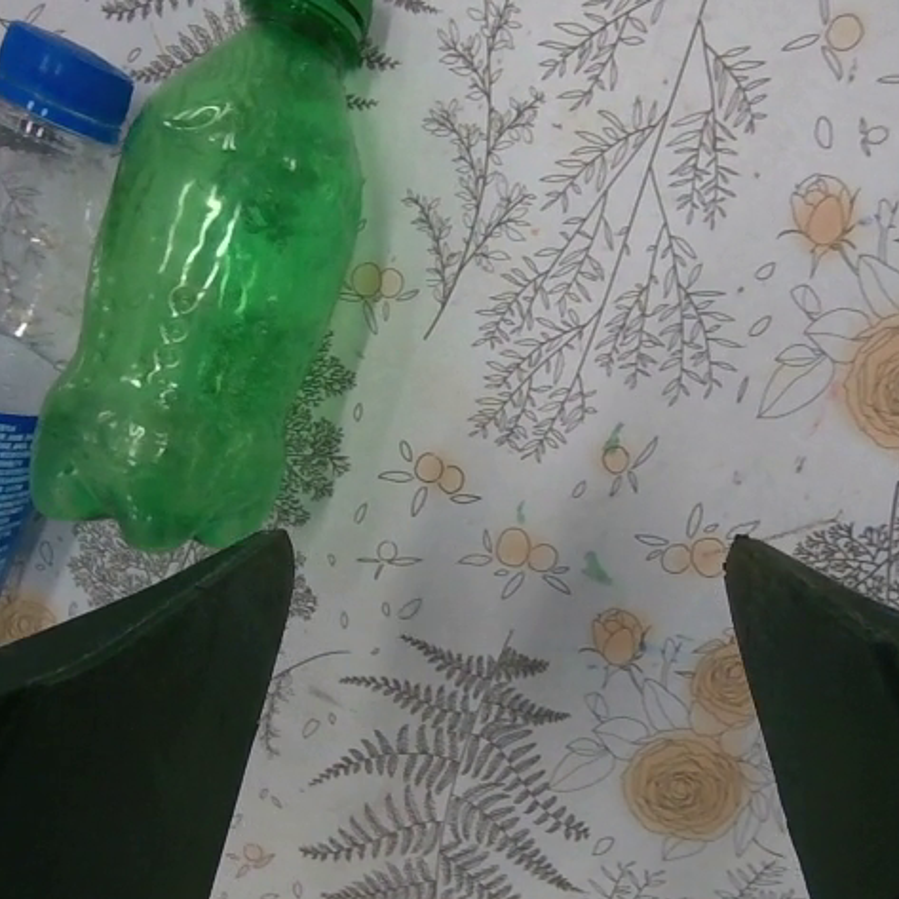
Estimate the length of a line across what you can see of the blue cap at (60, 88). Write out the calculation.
Actual size ≈ 2.0 cm
Endpoints: (48, 120), (77, 46)
Apparent size = sqrt((77 - 48)^2 + (120 - 46)^2) = 79 px
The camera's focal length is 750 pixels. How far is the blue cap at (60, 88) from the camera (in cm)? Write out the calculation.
Distance = focal length * actual size / apparent size = 750 * 2.0 / 79 = 19.0 cm
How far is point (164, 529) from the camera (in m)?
0.182
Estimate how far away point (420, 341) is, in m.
0.229
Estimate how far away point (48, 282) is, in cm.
24.0
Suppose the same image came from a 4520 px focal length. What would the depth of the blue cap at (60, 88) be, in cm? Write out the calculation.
Distance = focal length * actual size / apparent size = 4520 * 2.0 / 79 = 114.4 cm
